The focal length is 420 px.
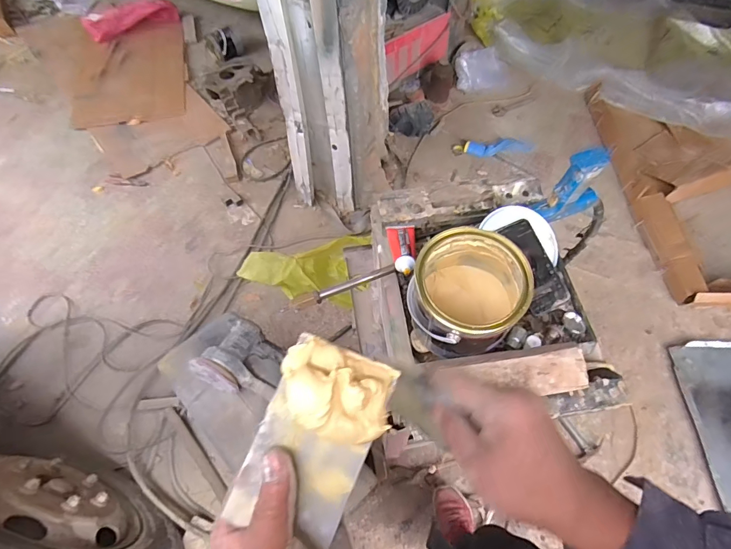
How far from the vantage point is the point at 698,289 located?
1.516 metres

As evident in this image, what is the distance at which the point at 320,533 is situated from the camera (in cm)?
28.8

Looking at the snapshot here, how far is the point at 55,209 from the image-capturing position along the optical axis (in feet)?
6.687

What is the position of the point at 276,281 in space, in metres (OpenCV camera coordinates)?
(-0.350, 0.028, 1.723)

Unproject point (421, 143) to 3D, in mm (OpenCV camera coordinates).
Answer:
(302, -691, 2194)

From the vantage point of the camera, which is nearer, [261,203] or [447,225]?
[447,225]

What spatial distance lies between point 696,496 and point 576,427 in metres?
0.417

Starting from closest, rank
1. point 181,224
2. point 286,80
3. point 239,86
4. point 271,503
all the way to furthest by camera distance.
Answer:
point 271,503 < point 286,80 < point 181,224 < point 239,86

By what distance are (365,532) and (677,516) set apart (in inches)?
47.62

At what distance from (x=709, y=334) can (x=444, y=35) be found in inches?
75.06

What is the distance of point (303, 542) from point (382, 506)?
3.869ft

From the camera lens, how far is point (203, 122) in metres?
2.241

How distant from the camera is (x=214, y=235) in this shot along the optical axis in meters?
1.891

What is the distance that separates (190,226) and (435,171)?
1160mm

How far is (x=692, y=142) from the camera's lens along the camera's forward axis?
6.965 ft

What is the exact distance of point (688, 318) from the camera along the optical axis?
5.190 feet

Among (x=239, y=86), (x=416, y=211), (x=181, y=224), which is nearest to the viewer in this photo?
(x=416, y=211)

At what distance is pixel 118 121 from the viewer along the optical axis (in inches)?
89.63

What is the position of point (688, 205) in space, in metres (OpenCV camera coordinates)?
(1.535, -0.330, 1.870)

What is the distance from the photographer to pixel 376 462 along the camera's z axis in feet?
4.049

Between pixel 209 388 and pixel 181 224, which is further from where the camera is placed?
pixel 181 224

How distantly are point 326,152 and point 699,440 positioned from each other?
1.745 meters

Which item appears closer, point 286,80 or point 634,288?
point 286,80
